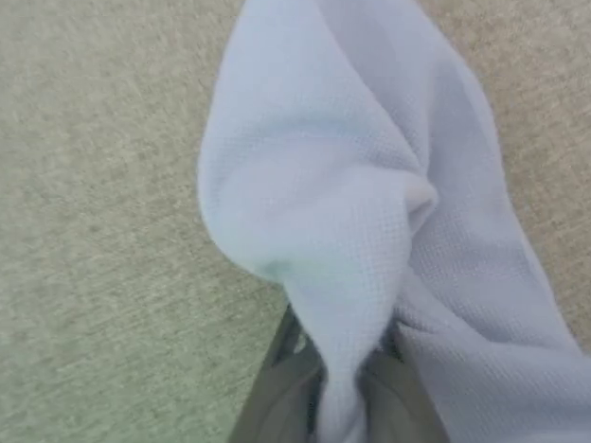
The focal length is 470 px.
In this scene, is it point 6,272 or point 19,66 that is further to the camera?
point 19,66

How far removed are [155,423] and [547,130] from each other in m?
0.130

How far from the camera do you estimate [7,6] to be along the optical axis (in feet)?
0.532

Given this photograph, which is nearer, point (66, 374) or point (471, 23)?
point (66, 374)

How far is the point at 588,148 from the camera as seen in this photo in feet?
0.410

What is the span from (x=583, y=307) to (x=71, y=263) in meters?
0.134

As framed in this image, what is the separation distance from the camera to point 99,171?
0.447 ft

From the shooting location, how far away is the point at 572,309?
11.3 centimetres

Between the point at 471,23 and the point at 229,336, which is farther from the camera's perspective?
the point at 471,23

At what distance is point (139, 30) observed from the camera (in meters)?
0.153

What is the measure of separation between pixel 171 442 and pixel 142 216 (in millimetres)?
57

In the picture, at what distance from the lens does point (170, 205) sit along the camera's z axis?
13.1cm

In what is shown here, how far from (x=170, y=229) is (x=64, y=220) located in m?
0.029

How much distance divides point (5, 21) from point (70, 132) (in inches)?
2.05

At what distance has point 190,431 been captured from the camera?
0.113m

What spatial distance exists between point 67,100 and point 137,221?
46mm

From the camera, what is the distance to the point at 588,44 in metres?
0.136

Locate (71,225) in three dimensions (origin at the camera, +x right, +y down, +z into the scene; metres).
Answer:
(-0.059, 0.001, 0.132)

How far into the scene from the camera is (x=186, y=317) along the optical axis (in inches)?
4.76

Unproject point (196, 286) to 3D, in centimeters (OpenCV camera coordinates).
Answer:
(-2.5, 1.7, 12.3)

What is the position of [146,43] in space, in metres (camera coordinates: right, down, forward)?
(-0.046, -0.055, 0.150)
